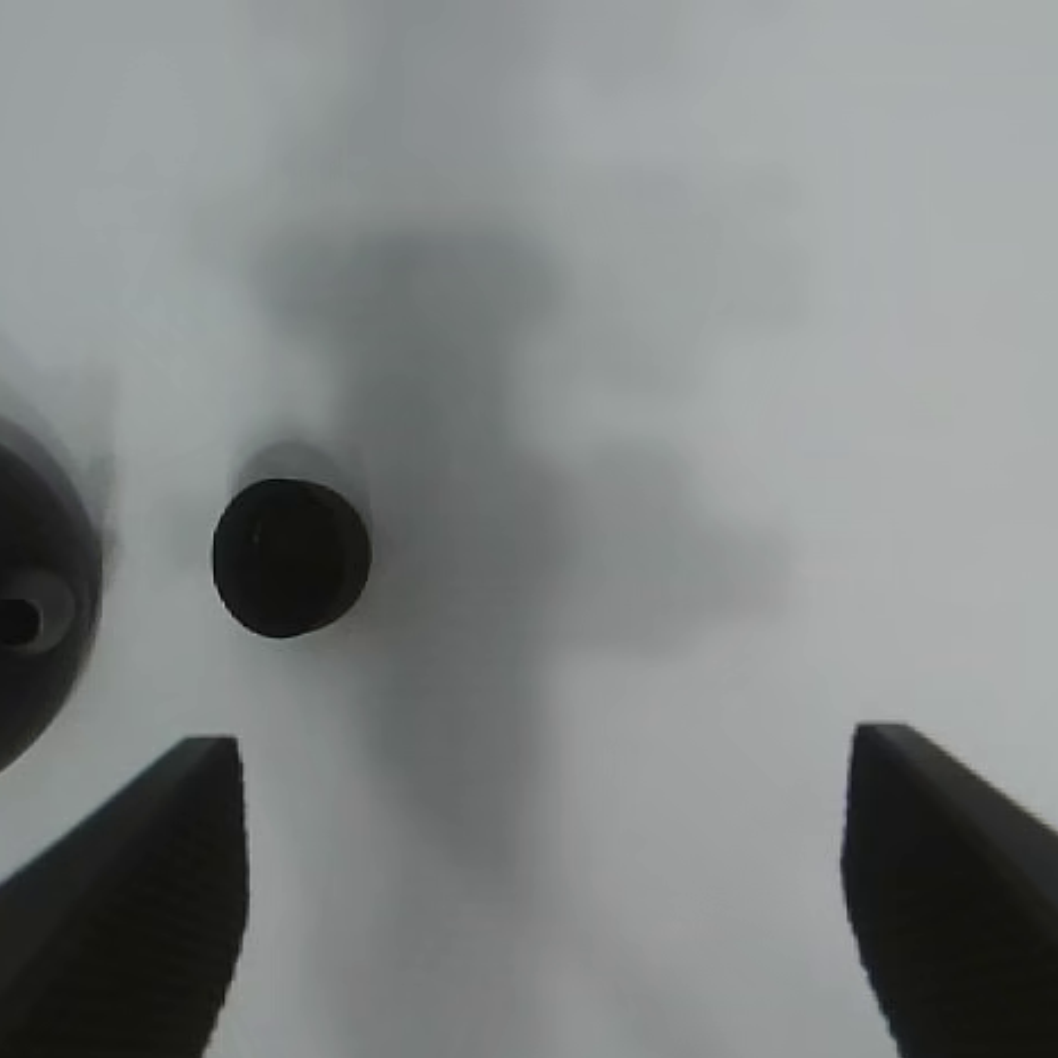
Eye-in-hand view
### How wide is the teacup, so I know how far to open the claw (cm)? A rough figure will do.
5 cm

### Need depth of the teacup from the camera. Answer in cm. A rough figure will do.
32 cm

